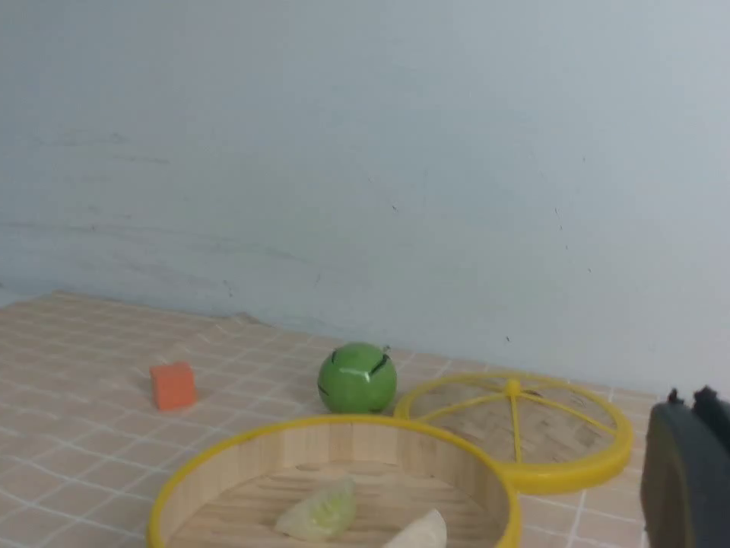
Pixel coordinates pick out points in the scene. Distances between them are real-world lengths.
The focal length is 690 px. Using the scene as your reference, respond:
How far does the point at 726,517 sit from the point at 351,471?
18.63 inches

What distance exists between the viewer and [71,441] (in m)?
0.664

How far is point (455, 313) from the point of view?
0.822 metres

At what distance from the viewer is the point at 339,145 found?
2.776ft

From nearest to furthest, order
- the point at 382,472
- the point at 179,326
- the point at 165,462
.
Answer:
the point at 382,472, the point at 165,462, the point at 179,326

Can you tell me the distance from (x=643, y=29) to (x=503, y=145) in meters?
0.175

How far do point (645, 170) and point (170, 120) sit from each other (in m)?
0.635

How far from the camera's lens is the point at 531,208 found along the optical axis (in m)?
0.735

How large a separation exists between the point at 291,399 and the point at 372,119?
334 millimetres

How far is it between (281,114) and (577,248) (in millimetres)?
404

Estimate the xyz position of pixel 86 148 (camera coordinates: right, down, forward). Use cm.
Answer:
(-41.2, -18.7, 106.9)

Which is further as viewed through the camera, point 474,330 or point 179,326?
point 179,326

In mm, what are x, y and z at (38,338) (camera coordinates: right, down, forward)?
(-433, 86, 959)

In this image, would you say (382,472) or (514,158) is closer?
(382,472)

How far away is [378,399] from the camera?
25.64 inches

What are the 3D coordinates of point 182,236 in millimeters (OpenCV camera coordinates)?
(-264, -54, 1029)

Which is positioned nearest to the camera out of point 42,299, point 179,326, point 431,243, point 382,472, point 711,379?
point 382,472

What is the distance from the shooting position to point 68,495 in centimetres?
57.3

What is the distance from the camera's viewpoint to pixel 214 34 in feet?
2.947

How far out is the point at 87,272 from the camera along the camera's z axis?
1136mm

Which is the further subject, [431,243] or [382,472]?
[431,243]

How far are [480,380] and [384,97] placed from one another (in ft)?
1.109

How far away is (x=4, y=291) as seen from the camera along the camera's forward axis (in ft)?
3.970
